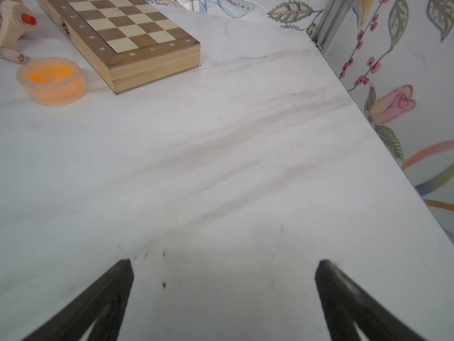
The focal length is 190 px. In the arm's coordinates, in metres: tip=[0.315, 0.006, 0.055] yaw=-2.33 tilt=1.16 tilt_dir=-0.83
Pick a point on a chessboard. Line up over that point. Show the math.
Chessboard: at (121, 32)
Spot straight below the gripper: (212, 288)
Error right in the picture ~ -0.136 m
Error up in the picture ~ 0.257 m
Picture right, in the arm's axes = (cos(yaw), sin(yaw)) = (cos(-2.33), sin(-2.33)) = (-0.688, -0.725)
Picture up, in the arm's axes = (-sin(yaw), cos(yaw)) = (0.725, -0.688)
Move = error right * picture right + error up * picture up = -0.136 * (-0.688, -0.725) + 0.257 * (0.725, -0.688) = (0.280, -0.078) m
New position = tip + move = (0.315, 0.006) + (0.280, -0.078) = (0.595, -0.072) m
Distance to move = sqrt(0.280**2 + (-0.078)**2) = 0.291 m
Already lined up (within 0.02 m)? 0.291 >= 0.02, so no
